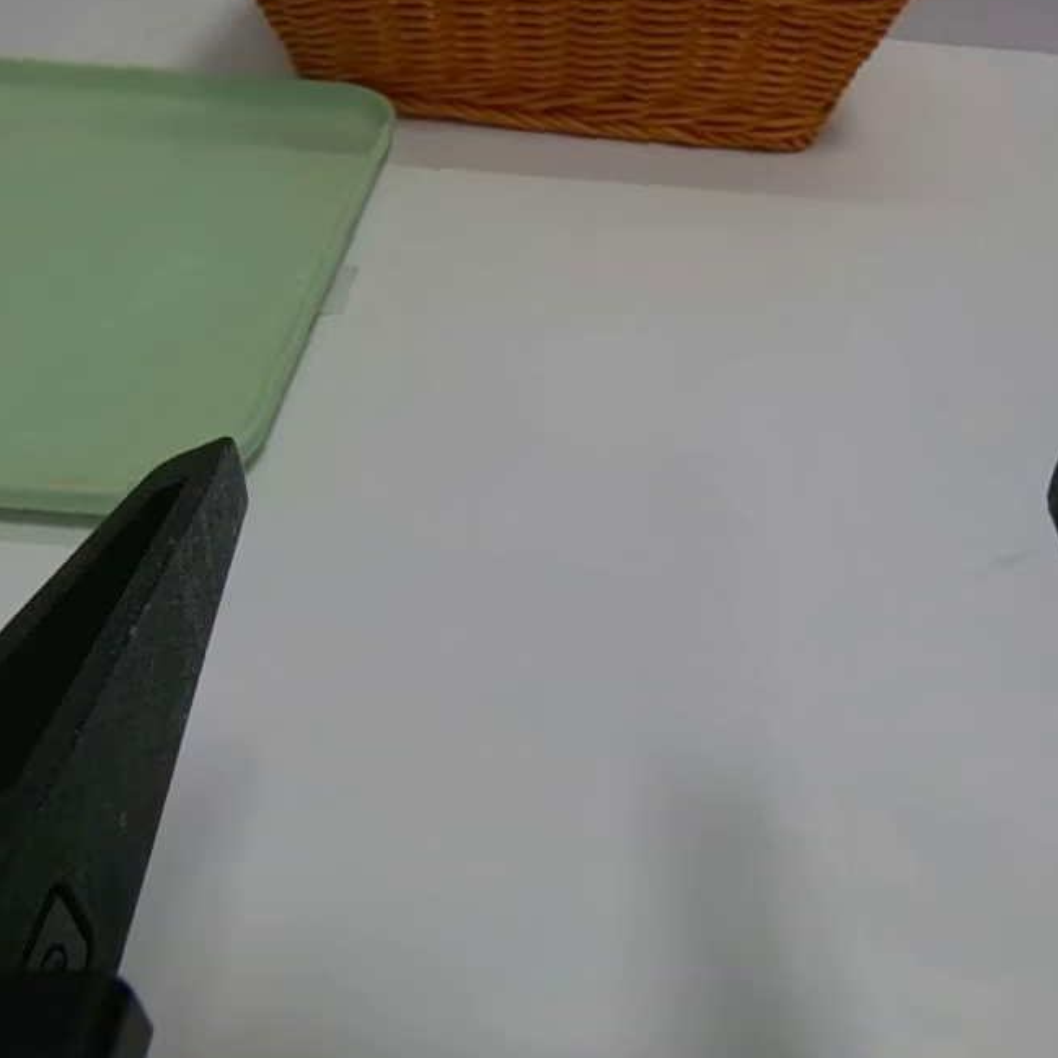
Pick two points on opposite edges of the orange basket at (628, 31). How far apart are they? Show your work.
Physical size ≈ 24.2 cm
Opposite edges: (279, 36), (882, 36)
Size in pixels = 882 - 279 = 603 px
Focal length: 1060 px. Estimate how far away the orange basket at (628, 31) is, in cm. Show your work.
Depth = focal length × physical size / size in pixels = 1060 × 24.2 / 603 = 42.5 cm
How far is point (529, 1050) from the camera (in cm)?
17.3
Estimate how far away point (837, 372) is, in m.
0.328
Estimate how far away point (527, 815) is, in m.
0.206
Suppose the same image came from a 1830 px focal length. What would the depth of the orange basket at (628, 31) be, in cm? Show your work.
Depth = focal length × physical size / size in pixels = 1830 × 24.2 / 603 = 73.4 cm
